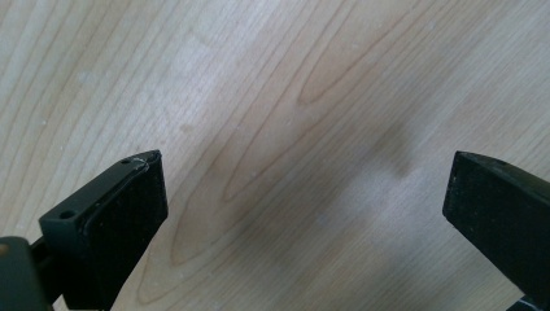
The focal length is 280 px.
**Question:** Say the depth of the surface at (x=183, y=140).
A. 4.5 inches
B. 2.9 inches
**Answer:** A. 4.5 inches

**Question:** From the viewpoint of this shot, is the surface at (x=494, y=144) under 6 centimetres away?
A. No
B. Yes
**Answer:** A. No

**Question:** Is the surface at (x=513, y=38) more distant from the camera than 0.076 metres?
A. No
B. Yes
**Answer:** B. Yes

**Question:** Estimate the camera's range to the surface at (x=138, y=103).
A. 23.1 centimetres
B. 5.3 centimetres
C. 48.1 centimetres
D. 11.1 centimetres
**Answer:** D. 11.1 centimetres

